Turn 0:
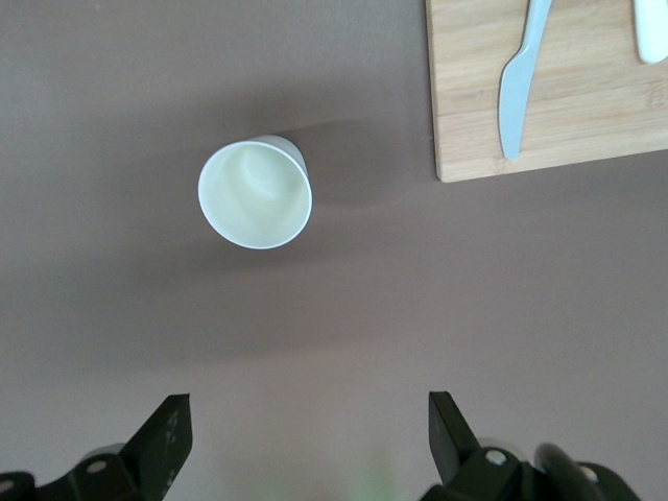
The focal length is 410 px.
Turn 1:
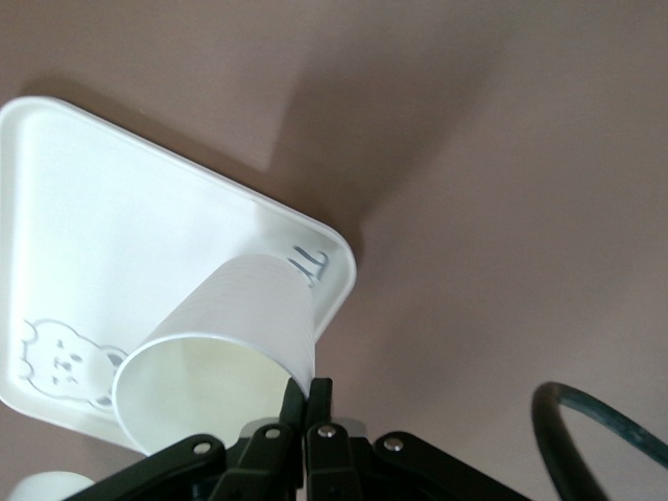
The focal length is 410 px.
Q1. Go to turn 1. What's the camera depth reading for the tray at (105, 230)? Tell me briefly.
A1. Estimated at 26.3 centimeters.

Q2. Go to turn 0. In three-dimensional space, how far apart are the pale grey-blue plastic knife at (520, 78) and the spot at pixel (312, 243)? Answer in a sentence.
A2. I'd say 21.6 centimeters.

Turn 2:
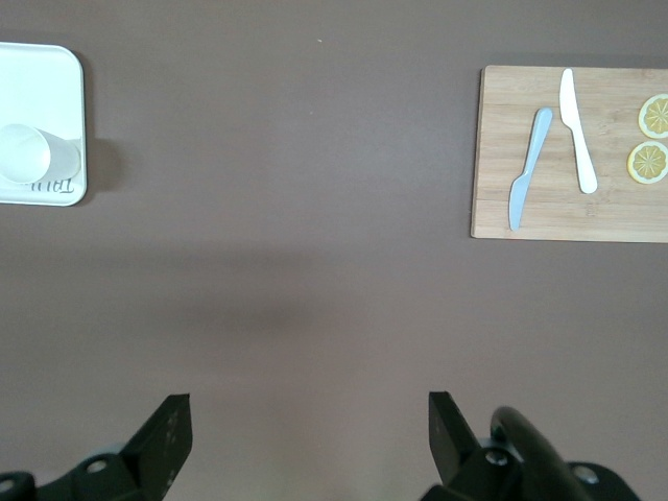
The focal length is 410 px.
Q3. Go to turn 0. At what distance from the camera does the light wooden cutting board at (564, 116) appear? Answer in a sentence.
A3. The depth is 31.5 centimeters.

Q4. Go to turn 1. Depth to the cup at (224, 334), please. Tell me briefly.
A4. 13.6 centimeters, roughly.

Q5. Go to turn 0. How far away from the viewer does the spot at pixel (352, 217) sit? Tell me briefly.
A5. Somewhere near 36.5 centimeters.

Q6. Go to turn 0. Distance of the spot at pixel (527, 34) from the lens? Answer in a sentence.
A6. The spot at pixel (527, 34) sits about 29.1 centimeters away.

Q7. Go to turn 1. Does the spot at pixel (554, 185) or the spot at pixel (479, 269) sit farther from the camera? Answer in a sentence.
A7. The spot at pixel (479, 269) is farther.

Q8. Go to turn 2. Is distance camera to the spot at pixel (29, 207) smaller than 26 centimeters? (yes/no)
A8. no

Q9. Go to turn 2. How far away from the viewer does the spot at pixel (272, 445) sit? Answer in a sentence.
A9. The camera is 64.3 centimeters from the spot at pixel (272, 445).

